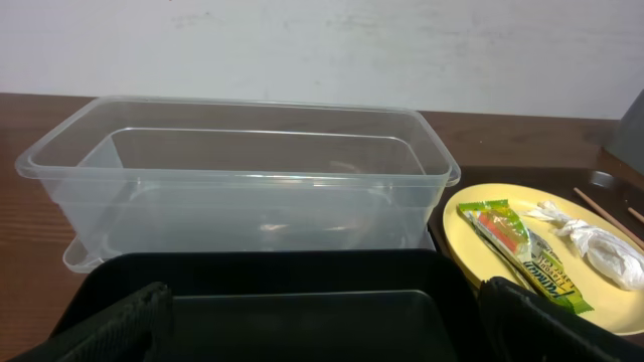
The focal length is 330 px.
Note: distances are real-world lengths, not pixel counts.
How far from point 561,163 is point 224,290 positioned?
498mm

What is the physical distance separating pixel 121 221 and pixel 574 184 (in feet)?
1.68

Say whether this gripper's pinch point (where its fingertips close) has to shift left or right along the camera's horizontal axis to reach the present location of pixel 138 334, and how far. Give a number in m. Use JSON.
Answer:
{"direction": "left", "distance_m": 0.044}

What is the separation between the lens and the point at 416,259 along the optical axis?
0.26 metres

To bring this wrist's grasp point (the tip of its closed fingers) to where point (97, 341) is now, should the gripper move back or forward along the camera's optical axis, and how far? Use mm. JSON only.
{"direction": "back", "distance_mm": 31}

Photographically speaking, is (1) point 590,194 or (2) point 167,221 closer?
(2) point 167,221

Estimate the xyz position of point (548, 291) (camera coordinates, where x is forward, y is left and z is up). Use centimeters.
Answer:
(27.1, -18.8, -9.2)

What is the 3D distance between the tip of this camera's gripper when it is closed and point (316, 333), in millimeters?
161

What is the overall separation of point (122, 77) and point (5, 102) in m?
0.18

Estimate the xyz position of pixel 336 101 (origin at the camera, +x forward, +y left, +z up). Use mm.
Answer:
(591, -22, 145)

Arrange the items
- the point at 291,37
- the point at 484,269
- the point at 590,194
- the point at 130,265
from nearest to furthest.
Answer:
the point at 130,265
the point at 484,269
the point at 590,194
the point at 291,37

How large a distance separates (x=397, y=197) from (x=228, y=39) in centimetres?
41.9

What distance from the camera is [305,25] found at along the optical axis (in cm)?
51.6

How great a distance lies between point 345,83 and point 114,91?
401 mm

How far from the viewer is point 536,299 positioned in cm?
7.6

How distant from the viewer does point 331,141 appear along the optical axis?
350 millimetres

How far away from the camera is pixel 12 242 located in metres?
0.29

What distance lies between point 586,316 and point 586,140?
41.8 cm

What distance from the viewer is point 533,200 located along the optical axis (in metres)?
0.37

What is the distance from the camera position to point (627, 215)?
37.9 cm

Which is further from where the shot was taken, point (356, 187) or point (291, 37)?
point (291, 37)

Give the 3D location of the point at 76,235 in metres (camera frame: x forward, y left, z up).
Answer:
(0.274, 0.210, -0.046)

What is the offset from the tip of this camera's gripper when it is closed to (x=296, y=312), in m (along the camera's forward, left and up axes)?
(0.154, 0.021, -0.066)

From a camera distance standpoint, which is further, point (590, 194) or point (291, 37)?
point (291, 37)

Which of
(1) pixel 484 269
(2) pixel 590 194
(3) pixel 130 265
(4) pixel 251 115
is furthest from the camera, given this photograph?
(2) pixel 590 194

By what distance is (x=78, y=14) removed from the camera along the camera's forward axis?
49.2cm

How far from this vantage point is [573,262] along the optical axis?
30.9cm
